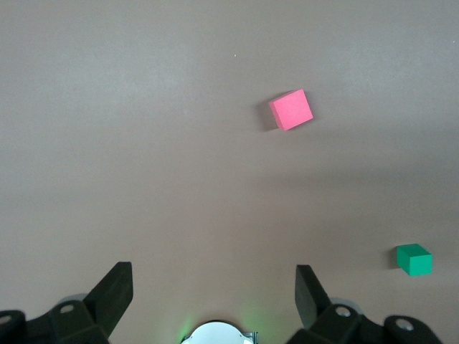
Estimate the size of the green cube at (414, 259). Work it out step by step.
Actual size ≈ 7.3 cm
Endpoints: (414, 244), (414, 275)
Apparent size = 275 - 244 = 31 px
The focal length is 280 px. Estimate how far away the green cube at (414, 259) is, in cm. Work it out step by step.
Distance from the camera = focal length × actual size / apparent size = 280 × 7.3 / 31 = 65.9 cm
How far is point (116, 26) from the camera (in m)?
0.53
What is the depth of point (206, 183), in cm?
61.6
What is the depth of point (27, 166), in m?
0.60
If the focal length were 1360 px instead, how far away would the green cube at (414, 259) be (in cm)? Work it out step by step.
Distance from the camera = focal length × actual size / apparent size = 1360 × 7.3 / 31 = 320.3 cm
